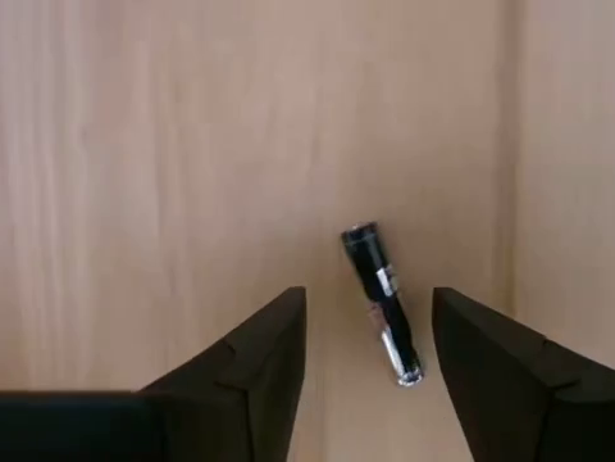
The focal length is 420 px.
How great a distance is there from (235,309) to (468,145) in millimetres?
80

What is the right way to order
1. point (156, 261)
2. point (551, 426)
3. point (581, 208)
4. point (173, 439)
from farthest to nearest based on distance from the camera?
point (156, 261), point (581, 208), point (551, 426), point (173, 439)

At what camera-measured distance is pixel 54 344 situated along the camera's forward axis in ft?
0.442

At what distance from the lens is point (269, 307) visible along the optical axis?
0.301ft

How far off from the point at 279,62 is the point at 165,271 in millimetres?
68

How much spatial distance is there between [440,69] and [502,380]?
7.8cm

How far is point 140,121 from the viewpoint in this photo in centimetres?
12.3

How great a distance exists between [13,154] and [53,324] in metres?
0.053

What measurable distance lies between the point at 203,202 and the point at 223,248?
14mm

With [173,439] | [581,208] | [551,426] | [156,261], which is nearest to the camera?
[173,439]

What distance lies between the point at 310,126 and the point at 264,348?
66mm

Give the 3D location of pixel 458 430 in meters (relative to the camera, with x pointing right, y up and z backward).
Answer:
(0.044, -0.058, -0.116)

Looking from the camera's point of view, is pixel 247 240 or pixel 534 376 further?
pixel 247 240

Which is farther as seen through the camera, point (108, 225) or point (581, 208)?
point (108, 225)

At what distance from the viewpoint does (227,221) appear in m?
0.121

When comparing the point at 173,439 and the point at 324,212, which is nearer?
the point at 173,439

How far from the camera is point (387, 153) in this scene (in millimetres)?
112

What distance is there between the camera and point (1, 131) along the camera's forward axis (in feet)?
0.427

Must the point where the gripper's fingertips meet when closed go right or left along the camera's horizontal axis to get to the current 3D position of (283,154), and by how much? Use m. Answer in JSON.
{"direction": "left", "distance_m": 0.025}

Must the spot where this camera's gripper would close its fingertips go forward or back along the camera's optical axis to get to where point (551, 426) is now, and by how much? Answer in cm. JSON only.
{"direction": "back", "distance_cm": 5.1}

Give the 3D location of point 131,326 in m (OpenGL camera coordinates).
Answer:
(-0.053, -0.029, -0.130)

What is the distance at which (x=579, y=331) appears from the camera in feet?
0.354

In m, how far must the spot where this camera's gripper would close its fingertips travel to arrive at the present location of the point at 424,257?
0.020

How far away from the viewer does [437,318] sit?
4.07 inches

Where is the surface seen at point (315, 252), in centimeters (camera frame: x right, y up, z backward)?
(0.3, -0.6, -11.8)

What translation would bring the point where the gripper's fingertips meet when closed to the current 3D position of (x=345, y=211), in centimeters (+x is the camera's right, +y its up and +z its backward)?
(-0.8, 2.6, -0.7)

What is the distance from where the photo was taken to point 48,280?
0.436ft
